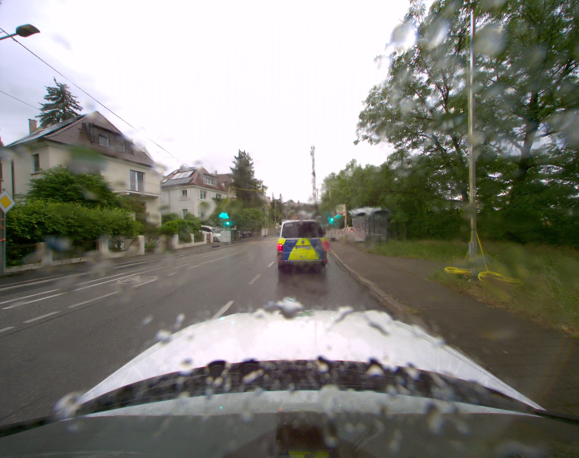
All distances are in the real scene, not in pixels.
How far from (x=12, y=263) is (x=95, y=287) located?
5215 mm

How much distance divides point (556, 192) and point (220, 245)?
21.4m

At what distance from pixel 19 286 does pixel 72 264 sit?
162 inches

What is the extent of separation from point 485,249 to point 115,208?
64.6 feet

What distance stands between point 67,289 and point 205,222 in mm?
23531

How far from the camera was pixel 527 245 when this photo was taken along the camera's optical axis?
954cm

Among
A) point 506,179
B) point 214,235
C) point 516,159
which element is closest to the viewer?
point 516,159

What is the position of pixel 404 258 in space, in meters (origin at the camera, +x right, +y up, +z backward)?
(5.04, -1.36, -9.82)

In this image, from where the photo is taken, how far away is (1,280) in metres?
6.55

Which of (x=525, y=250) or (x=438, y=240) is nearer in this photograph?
(x=525, y=250)

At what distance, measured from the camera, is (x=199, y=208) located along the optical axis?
34911 mm

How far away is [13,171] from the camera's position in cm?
1748

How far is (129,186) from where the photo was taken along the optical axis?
20.1m

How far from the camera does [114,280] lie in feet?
21.9

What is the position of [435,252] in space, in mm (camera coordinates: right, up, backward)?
(6524, -1128, -9969)

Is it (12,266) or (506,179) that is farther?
(506,179)

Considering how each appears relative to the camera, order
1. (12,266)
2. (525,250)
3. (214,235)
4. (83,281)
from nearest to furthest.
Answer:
(83,281) < (12,266) < (525,250) < (214,235)

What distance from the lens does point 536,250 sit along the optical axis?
28.6ft

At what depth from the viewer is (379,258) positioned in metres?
10.1

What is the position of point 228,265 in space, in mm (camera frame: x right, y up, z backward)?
(-2878, -1647, -9521)

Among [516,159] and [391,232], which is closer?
[516,159]

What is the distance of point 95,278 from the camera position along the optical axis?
698cm

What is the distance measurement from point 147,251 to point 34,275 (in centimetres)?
746
